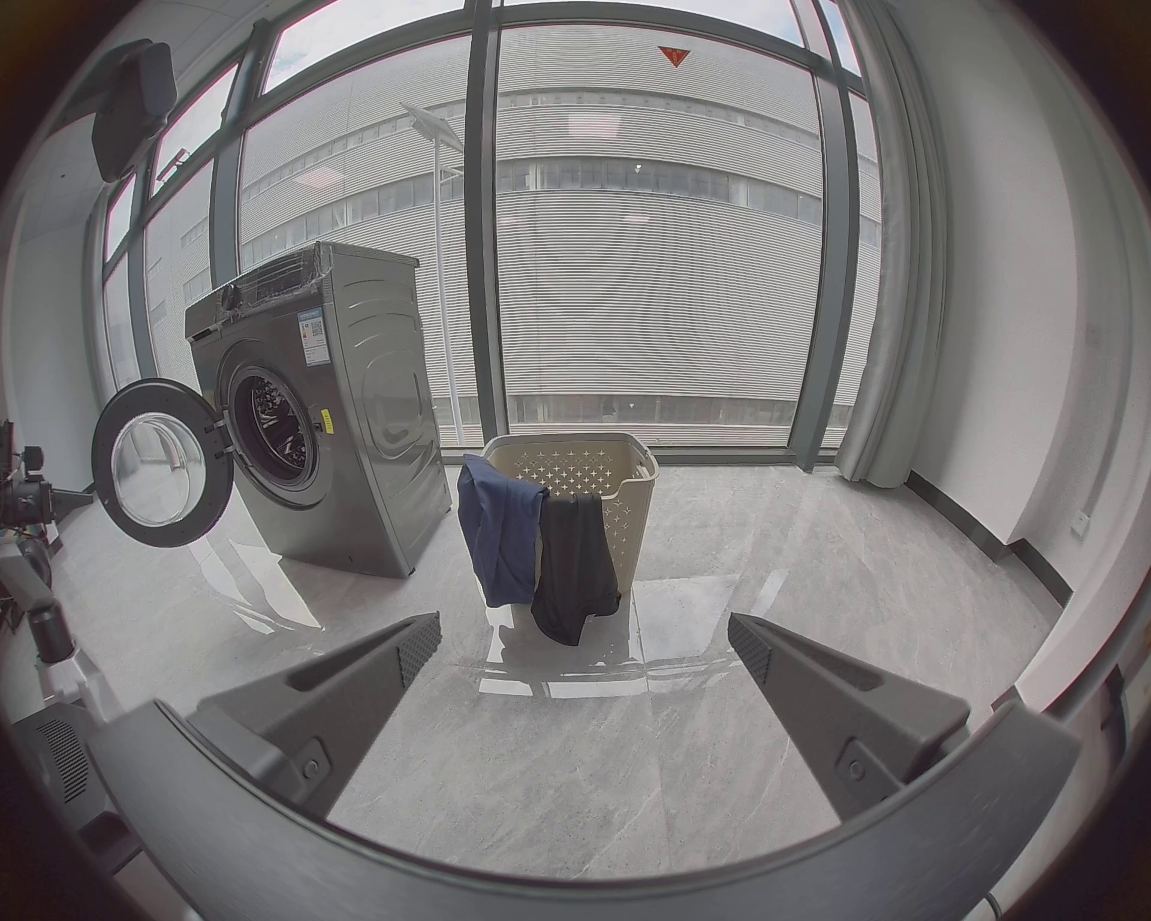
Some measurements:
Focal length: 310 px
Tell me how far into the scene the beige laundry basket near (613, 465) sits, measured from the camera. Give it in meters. The depth is 0.84 meters.
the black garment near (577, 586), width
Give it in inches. About 6 inches.
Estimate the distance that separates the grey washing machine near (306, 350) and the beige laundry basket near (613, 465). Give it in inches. About 30 inches apart.
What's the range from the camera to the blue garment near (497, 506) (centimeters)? Its depth is about 54 centimeters.
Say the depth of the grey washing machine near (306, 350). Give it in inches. Around 19 inches.
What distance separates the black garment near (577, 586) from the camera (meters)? It's about 0.63 meters away.
